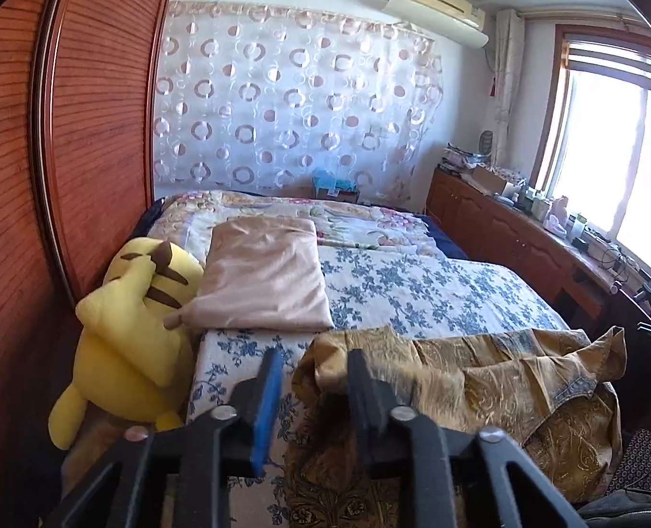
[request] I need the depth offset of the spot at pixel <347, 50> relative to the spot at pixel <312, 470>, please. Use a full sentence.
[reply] The distance from the camera to the spot at pixel <347, 50> exceeds that to the spot at pixel <312, 470> by 1.54m.
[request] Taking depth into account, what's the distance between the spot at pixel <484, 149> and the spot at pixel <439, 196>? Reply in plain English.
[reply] Straight-line distance, the spot at pixel <484, 149> to the spot at pixel <439, 196>: 0.63m.
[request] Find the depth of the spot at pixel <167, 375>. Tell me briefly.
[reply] The scene depth at the spot at pixel <167, 375> is 0.35m.
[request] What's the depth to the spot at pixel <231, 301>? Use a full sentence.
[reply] The spot at pixel <231, 301> appears at a camera distance of 0.34m.
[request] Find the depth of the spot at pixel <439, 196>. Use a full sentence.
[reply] From the lens, the spot at pixel <439, 196> is about 2.35m away.
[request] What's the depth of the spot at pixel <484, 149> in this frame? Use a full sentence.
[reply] The range from the camera to the spot at pixel <484, 149> is 2.19m.
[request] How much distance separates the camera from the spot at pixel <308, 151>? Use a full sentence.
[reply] Looking through the camera, the spot at pixel <308, 151> is about 2.09m away.
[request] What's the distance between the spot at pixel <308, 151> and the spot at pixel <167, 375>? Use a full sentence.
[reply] The segment joining the spot at pixel <308, 151> and the spot at pixel <167, 375> has a length of 2.01m.
